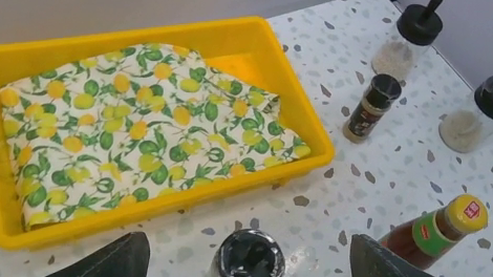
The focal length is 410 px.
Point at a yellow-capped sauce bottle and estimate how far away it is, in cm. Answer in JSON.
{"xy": [426, 237], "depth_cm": 37.9}
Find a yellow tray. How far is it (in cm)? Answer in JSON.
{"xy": [241, 46], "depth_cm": 60.7}
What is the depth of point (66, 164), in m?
0.453
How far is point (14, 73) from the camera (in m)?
0.485
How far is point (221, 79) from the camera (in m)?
0.577
